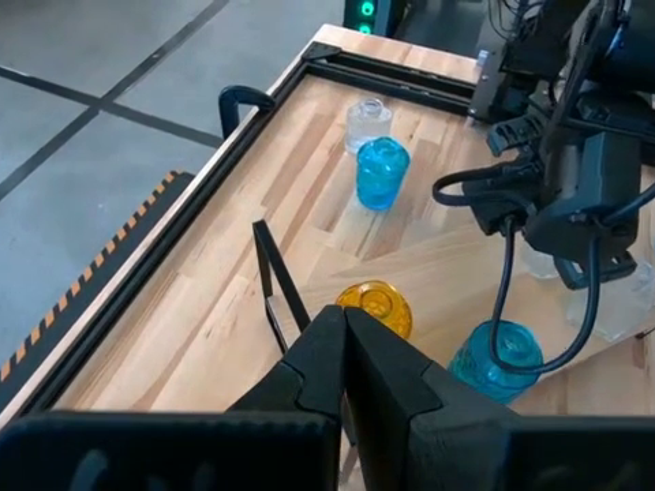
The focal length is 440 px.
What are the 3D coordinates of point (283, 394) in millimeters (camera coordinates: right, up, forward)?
(-6, -21, 63)

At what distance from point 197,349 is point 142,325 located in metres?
0.076

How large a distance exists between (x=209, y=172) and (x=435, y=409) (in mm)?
639

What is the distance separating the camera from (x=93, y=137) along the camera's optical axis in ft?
6.482

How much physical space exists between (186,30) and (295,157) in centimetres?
229.9

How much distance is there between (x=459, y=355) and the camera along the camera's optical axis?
408 millimetres

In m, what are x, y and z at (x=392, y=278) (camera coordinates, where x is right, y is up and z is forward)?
(0.075, -0.039, 0.522)

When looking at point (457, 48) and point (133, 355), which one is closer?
point (133, 355)

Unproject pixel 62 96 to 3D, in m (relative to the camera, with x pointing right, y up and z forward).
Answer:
(-1.331, 0.749, 2.142)

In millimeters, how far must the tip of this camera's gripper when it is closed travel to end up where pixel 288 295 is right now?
240

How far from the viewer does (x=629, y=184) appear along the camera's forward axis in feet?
0.890

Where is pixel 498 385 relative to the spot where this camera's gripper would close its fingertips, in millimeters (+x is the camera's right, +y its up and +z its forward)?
(136, -96, 260)

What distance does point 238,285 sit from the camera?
55.7cm

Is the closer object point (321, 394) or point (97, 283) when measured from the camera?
point (321, 394)

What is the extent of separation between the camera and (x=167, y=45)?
2.453 meters

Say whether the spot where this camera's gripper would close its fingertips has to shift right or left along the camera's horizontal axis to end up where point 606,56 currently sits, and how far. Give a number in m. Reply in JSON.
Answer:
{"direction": "right", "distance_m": 0.159}

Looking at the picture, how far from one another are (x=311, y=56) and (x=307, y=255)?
1.461 ft

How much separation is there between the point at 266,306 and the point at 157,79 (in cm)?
213.5

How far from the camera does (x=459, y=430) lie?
47 mm

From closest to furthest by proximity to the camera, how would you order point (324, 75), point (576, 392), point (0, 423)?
point (0, 423) < point (576, 392) < point (324, 75)

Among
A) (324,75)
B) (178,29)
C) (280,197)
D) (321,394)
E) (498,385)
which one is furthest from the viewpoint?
(178,29)

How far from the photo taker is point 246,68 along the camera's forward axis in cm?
235.0

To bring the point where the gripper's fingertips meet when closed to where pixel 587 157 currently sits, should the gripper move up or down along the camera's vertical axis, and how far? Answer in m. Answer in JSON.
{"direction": "up", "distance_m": 0.076}

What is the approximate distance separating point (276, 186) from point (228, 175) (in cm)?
7.7

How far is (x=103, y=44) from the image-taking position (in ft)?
7.986

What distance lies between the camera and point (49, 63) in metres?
2.305

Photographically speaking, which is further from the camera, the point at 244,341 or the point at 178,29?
the point at 178,29
